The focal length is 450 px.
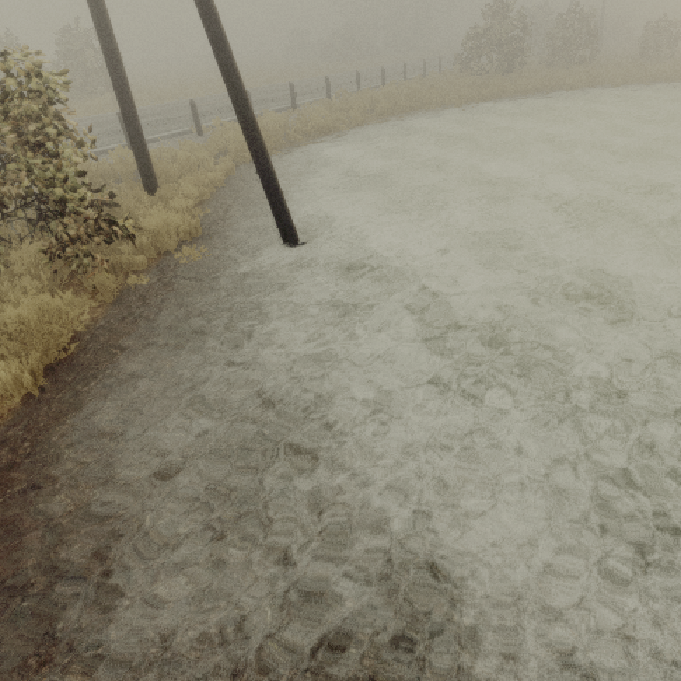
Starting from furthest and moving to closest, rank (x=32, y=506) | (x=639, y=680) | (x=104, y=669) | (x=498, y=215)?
(x=498, y=215), (x=32, y=506), (x=104, y=669), (x=639, y=680)

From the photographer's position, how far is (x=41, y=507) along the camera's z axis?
365 centimetres

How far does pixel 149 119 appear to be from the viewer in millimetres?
17540

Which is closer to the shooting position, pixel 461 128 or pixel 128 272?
pixel 128 272

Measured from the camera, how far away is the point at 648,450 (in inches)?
142

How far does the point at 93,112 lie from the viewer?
2220 centimetres

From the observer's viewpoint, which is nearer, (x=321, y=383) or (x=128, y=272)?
(x=321, y=383)

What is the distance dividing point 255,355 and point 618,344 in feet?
13.6

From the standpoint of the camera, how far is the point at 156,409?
14.8 feet

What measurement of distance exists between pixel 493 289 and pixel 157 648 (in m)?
5.35

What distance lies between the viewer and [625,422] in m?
3.90

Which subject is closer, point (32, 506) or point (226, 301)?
point (32, 506)

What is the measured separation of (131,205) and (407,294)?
5.68m

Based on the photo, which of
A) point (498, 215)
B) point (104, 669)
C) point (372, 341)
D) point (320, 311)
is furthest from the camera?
point (498, 215)

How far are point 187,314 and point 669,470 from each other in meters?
5.52

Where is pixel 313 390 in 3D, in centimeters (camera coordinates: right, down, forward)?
(-26, 51, 461)

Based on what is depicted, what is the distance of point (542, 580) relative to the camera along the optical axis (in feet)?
9.23

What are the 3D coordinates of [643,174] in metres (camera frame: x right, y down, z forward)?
(7.25, -3.95, 10.21)

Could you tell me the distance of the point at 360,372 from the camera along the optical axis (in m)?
4.80

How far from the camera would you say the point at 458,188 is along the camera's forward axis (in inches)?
395

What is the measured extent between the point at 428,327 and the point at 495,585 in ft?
10.4

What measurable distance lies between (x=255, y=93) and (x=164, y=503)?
2415cm

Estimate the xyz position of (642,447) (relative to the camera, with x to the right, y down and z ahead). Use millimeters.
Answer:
(2624, 931, 3646)
